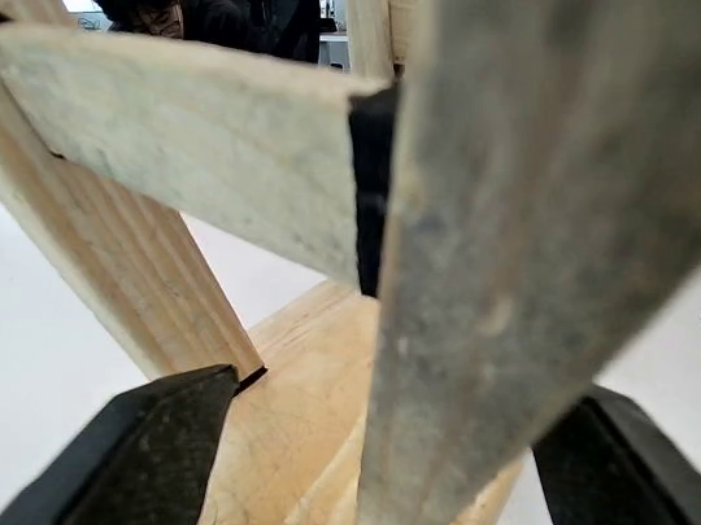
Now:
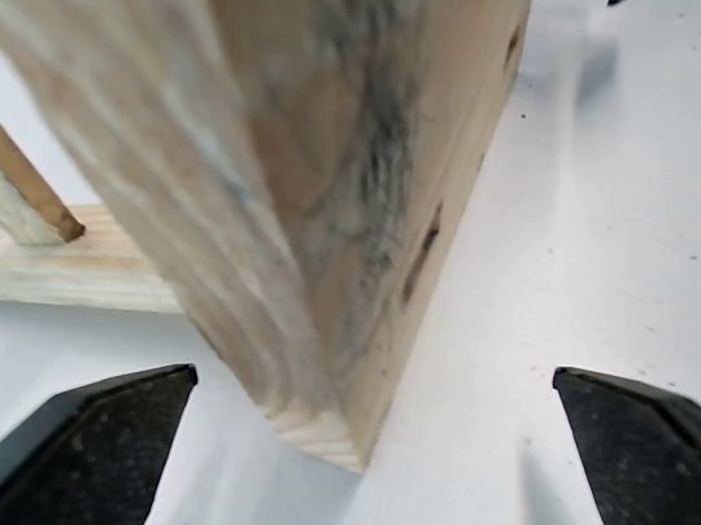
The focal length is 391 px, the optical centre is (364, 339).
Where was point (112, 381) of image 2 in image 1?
on the gripper
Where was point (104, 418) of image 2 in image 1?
on the gripper
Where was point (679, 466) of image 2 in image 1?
on the gripper
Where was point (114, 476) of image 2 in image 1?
on the gripper
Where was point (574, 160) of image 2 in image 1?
hidden
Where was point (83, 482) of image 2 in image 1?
on the gripper
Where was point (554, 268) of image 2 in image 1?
out of view
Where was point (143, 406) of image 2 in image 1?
on the gripper
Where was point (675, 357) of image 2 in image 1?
out of view
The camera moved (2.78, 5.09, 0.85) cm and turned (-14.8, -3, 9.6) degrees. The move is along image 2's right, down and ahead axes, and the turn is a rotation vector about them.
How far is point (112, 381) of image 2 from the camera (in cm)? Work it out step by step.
In image 1: it moves with the camera, so can't triangulate
Estimated depth ~ 7.4 cm
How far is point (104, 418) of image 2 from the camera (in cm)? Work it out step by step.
In image 1: it moves with the camera, so can't triangulate
Estimated depth ~ 6.7 cm
